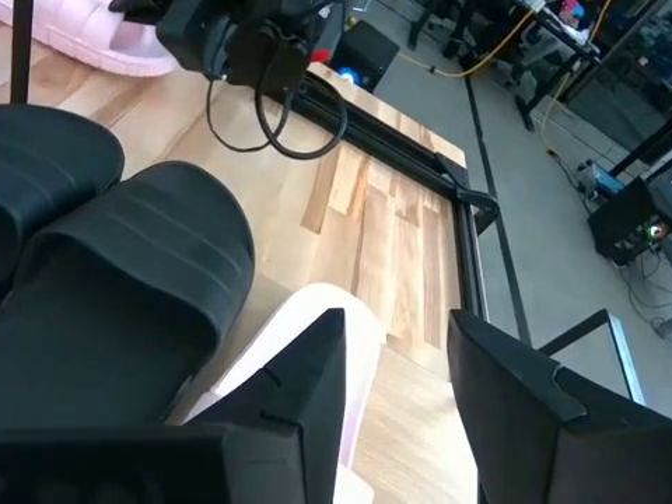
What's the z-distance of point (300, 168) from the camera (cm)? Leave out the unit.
53.5
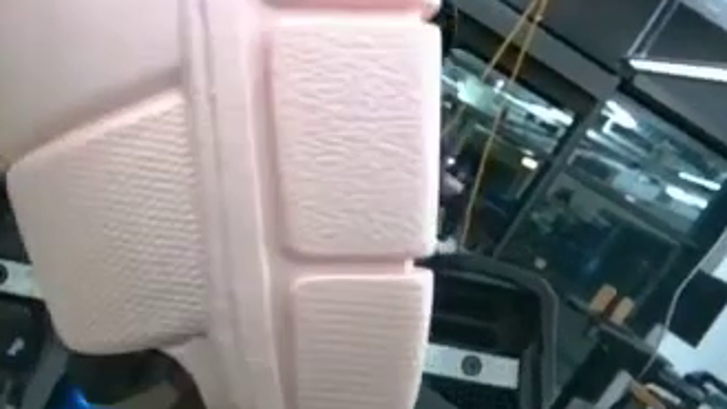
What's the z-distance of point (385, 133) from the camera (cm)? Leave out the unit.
7.2
